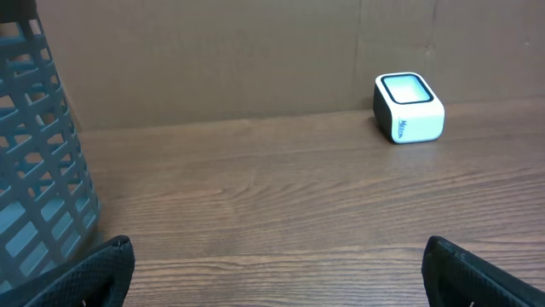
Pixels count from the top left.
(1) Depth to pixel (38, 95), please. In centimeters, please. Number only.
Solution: 23.6
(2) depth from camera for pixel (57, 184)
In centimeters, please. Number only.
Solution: 24.6
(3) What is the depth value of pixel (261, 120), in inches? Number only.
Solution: 24.1
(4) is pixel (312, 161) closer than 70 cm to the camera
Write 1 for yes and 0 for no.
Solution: 1
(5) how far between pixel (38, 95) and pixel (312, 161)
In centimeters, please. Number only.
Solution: 35.0
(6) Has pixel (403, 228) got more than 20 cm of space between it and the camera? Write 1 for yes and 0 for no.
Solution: 1
